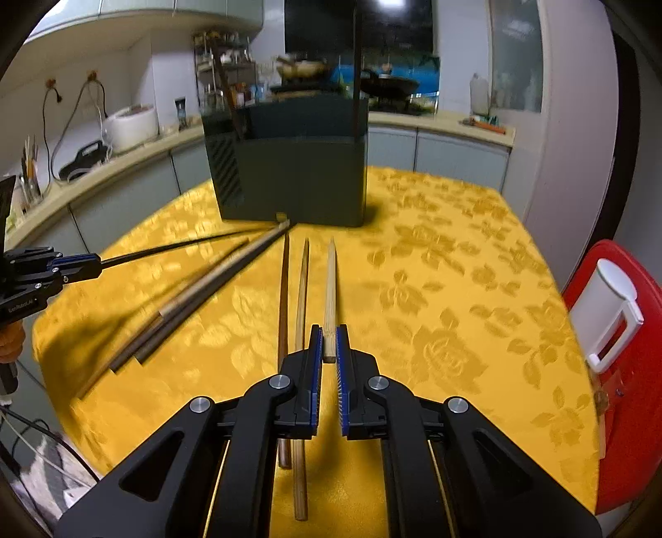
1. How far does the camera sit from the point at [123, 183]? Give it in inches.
It's roughly 22.8in from the lens.
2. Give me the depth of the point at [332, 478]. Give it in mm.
109mm.
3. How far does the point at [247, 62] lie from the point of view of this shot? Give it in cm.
Roughly 114.2cm.
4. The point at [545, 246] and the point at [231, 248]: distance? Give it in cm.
Approximately 92.5cm.
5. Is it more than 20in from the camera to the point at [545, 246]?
yep
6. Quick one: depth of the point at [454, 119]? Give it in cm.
Roughly 106.0cm from the viewpoint.
